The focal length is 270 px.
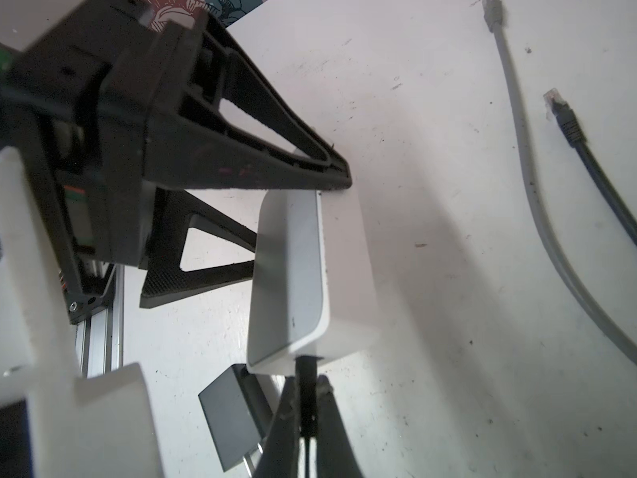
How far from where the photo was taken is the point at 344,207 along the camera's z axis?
114mm

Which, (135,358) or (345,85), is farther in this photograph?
(345,85)

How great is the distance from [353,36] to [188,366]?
0.37m

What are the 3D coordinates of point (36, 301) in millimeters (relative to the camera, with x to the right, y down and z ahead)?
(-64, 13, 58)

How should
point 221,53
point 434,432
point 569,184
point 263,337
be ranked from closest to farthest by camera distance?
point 221,53 → point 263,337 → point 434,432 → point 569,184

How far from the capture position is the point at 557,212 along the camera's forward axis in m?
0.19

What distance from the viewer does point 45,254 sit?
0.06m

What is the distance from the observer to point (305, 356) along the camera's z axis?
0.10 metres

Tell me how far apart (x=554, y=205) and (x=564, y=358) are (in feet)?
0.31

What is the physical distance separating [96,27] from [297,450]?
0.12 meters

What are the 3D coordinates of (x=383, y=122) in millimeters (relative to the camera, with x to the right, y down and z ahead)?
(62, -104, 258)

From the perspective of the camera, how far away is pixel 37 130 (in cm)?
6.0

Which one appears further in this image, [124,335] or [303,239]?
[124,335]

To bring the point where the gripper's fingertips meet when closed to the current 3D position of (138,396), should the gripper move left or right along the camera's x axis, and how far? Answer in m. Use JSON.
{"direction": "left", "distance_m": 0.037}

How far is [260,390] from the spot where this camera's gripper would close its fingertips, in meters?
0.12

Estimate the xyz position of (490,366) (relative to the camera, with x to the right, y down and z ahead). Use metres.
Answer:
(0.104, 0.072, 0.169)

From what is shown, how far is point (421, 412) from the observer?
0.559 feet

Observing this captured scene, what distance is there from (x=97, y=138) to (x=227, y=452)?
0.18 m

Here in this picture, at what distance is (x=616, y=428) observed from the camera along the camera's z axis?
146mm

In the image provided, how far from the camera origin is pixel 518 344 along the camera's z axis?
16.9 centimetres

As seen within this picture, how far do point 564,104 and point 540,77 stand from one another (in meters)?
0.04

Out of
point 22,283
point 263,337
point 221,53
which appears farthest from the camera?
point 263,337

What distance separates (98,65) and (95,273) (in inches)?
3.49

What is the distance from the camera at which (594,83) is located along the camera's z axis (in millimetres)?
214

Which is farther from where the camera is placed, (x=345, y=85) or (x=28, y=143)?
(x=345, y=85)

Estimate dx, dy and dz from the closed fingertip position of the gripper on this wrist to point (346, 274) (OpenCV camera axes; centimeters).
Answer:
(1.5, -3.7, 0.1)

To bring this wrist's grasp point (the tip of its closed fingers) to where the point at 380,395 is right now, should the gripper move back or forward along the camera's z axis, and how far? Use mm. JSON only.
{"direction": "forward", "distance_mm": 85}
